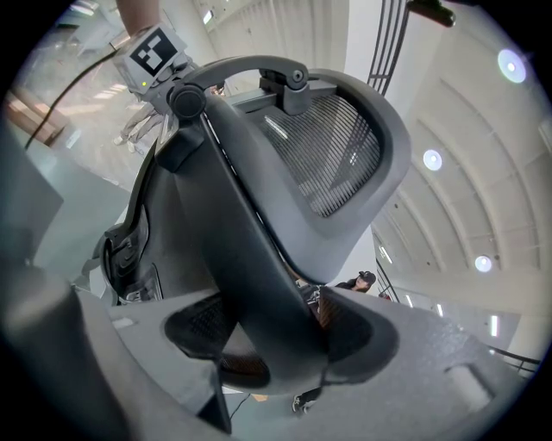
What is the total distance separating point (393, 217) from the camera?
4.865m

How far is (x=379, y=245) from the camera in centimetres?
639.5

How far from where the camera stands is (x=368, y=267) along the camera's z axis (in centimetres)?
281.1

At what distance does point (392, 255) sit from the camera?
5.659 metres

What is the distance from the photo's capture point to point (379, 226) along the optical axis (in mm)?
5880

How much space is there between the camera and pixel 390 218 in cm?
508.0

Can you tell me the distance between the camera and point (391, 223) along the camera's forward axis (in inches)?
202.14

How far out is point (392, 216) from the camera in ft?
16.223
